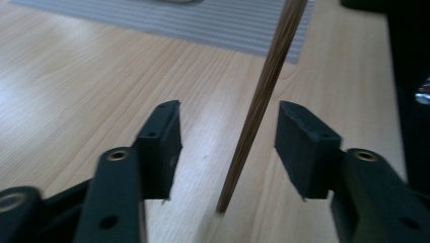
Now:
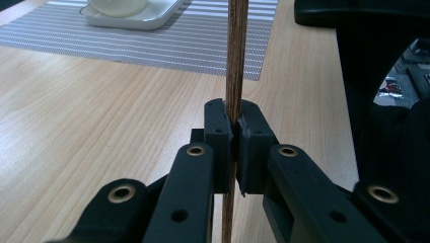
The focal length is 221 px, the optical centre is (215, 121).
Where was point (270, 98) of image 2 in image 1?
[309, 83]
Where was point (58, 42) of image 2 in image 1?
[89, 8]
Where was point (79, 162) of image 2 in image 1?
[108, 130]
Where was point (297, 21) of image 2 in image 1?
[343, 3]
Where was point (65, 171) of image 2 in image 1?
[93, 138]
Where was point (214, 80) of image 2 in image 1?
[249, 60]
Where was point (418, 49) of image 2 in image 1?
out of view
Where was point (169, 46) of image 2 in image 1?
[202, 20]
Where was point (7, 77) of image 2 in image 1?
[39, 40]
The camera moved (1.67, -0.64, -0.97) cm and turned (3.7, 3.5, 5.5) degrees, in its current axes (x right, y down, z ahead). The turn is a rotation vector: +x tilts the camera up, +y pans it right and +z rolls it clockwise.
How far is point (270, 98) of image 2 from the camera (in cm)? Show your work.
In image 1: (309, 83)
Lens distortion: small
With the camera's turn undone = (309, 83) rotated by (-3.7, -3.5, -5.5) degrees = (289, 90)
Parallax in x = 289 - 270 = 19 px
Pixels from centre = 289 - 215 = 74 px
Depth = (focal length · move right - pixels from centre · move ahead) / parallax = (221 · 1.67 - 74 · (-0.97)) / 19 = (369.07 - (-71.78)) / 19 = 440.85 / 19 = 23.2 cm
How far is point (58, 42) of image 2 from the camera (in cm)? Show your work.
In image 1: (89, 8)
Lens distortion: small
With the camera's turn undone = (89, 8) rotated by (-3.7, -3.5, -5.5) degrees = (65, 35)
Parallax in x = 65 - 58 = 7 px, too small to triangulate
Depth by eye ≈ 32.7 cm
